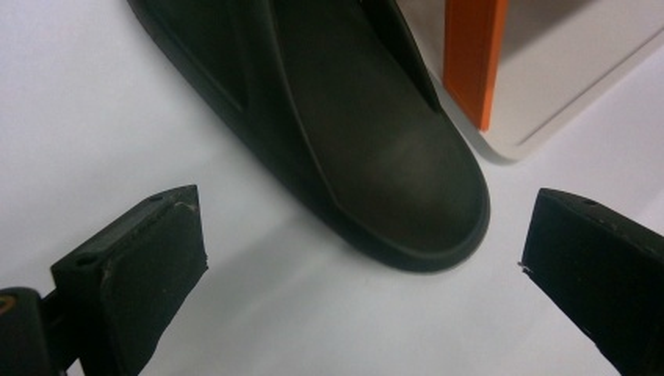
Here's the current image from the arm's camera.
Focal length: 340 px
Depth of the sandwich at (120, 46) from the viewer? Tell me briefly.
I don't see any sandwich in this image.
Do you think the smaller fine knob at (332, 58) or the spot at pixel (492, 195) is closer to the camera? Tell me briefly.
The camera can't see the smaller fine knob from here.
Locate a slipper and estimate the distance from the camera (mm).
(368, 149), 180 mm
